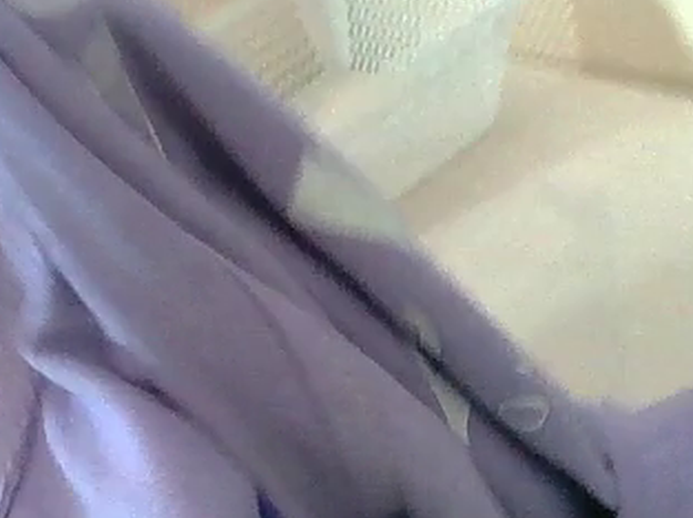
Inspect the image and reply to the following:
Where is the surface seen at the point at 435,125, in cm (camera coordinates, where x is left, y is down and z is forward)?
(-5.8, -8.9, 61.0)

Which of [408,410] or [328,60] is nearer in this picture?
[408,410]

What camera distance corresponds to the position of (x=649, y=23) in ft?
2.072

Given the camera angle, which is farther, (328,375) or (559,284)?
(559,284)

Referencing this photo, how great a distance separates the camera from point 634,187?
0.570 metres

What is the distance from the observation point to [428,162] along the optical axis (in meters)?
0.631

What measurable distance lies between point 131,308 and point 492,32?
539 mm

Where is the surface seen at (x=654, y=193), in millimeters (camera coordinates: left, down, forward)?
(-185, -38, 559)

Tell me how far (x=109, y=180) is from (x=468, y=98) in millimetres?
543

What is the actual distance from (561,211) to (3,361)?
497mm

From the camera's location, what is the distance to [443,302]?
12.2 centimetres

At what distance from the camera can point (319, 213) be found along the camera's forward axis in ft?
0.381

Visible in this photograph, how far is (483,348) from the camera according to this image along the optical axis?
0.409 ft

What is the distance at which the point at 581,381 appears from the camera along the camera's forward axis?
459mm

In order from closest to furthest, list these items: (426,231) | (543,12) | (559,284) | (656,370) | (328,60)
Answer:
(656,370)
(559,284)
(426,231)
(543,12)
(328,60)

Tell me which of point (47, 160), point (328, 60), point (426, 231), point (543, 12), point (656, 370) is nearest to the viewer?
point (47, 160)

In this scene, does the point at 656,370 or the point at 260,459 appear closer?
the point at 260,459

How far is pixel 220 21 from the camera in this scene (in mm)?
735

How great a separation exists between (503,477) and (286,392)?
4.4 centimetres

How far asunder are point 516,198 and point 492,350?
0.481 metres

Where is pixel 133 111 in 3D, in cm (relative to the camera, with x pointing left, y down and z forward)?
(2.7, -1.8, 10.9)

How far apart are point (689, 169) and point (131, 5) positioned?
517mm

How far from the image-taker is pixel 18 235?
4.13 inches
